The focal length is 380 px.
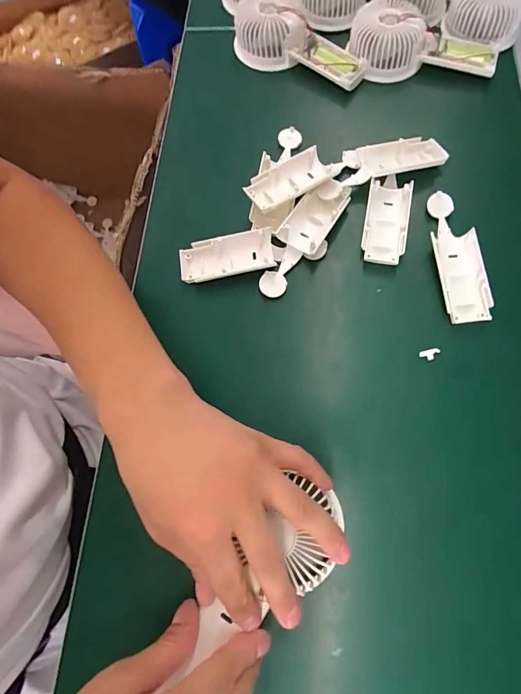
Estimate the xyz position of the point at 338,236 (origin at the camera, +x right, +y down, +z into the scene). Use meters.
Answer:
(0.080, -0.108, 0.364)

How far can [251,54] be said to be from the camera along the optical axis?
43.5cm

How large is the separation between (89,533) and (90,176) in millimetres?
667

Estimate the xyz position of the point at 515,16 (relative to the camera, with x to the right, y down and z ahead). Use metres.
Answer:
(0.278, -0.357, 0.371)

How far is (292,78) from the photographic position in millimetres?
429

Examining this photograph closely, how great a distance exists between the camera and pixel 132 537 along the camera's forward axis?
0.34m

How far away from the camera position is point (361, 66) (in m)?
0.39

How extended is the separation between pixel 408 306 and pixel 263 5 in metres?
0.37

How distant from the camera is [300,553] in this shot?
0.25 meters

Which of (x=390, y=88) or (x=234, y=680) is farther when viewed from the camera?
(x=390, y=88)

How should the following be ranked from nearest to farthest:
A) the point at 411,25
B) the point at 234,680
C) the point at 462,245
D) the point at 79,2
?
the point at 234,680
the point at 462,245
the point at 411,25
the point at 79,2

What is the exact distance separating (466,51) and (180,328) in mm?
416

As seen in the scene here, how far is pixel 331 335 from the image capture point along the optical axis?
0.35 m

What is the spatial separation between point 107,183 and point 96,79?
183mm

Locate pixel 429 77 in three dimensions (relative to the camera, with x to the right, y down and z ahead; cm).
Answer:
(18.9, -29.6, 39.2)

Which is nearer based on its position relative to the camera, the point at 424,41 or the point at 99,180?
the point at 424,41

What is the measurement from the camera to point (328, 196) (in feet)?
1.18

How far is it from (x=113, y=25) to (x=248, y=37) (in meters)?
1.28

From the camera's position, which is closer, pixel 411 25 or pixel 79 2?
pixel 411 25

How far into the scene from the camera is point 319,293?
0.35m

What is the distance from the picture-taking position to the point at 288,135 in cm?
40.1

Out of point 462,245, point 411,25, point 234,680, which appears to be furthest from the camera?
point 411,25

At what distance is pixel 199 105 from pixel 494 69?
349 millimetres
